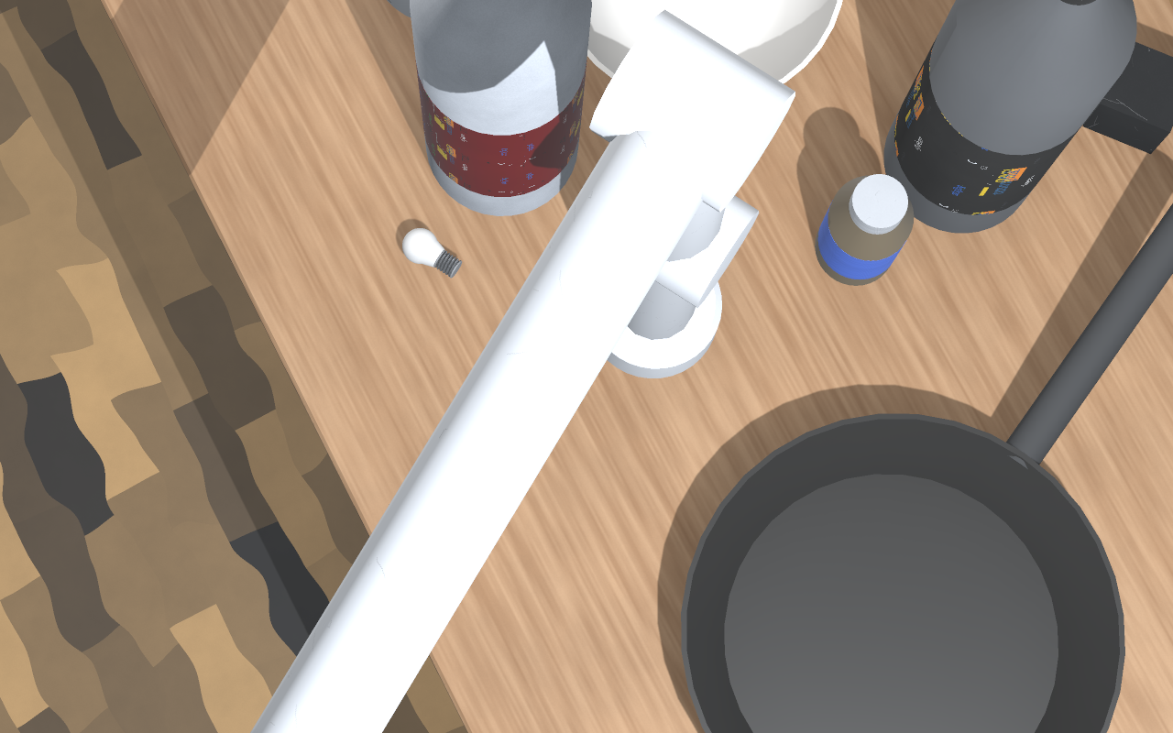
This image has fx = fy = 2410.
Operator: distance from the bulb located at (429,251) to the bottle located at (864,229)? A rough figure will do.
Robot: Just about 25 cm.
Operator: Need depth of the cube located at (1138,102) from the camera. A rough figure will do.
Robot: 136 cm from the camera.
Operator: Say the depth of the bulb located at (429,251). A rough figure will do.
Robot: It's about 135 cm away.
